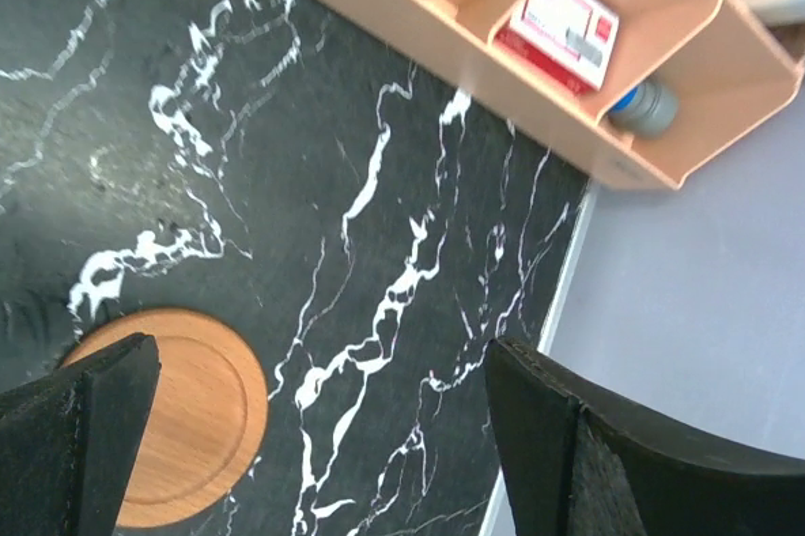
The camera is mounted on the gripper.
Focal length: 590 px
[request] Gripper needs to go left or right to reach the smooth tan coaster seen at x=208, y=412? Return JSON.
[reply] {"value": "left"}
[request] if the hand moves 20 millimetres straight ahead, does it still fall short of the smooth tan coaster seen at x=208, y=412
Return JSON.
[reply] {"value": true}
